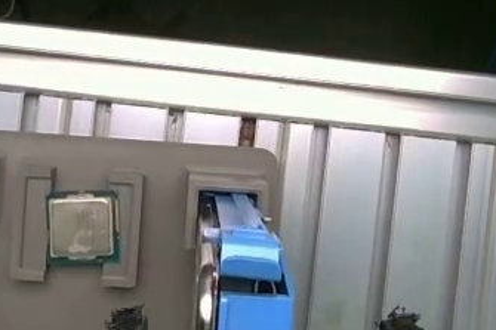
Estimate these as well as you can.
If you ran np.fliplr on the photo, which side would the processor chip located at (82, 230) appear on, right or left?
right

Which word wrongly describes where the processor chip located at (82, 230) is relative to the disk, right or left?
right

If the camera panned right, would the grey tray located at (160, 256)'s distance from the centre of the view grow?
yes

Which vertical edge of the frame is not the closest one to the grey tray located at (160, 256), left or right?
right

